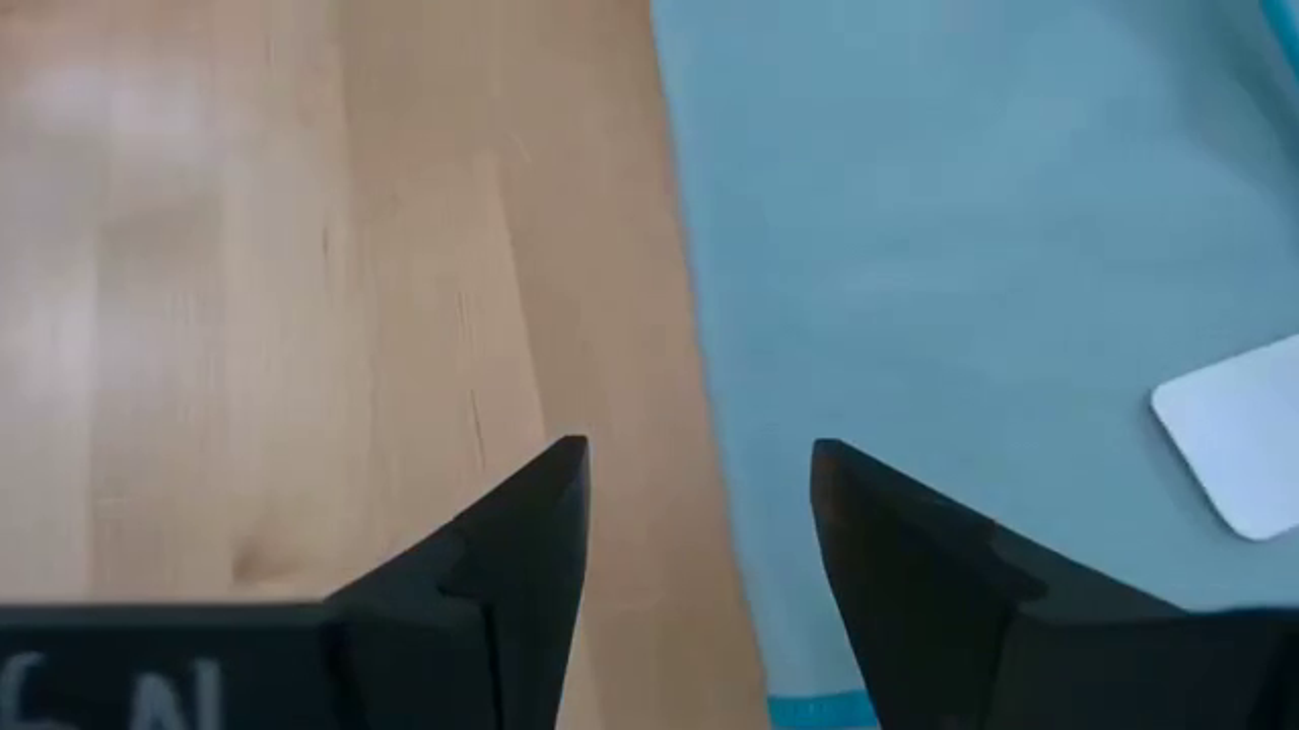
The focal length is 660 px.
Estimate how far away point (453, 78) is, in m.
0.211
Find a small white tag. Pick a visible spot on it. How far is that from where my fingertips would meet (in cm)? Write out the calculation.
Where the fingertips would meet: pixel (714, 479), depth ≈ 10.9 cm
Small white tag: pixel (1239, 439), depth ≈ 13.8 cm
Ahead = object depth - fingertip depth = 13.8 - 10.9 = 2.9 cm
Right of the fingertips ≈ 11.4 cm
Down from the fingertips ≈ -0.3 cm
Distance = sqrt(ahead^2 + right^2 + down^2) = sqrt(2.9^2 + 11.4^2 + (-0.3)^2) = 11.8 cm
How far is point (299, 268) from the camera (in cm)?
20.1
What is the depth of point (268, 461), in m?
0.183
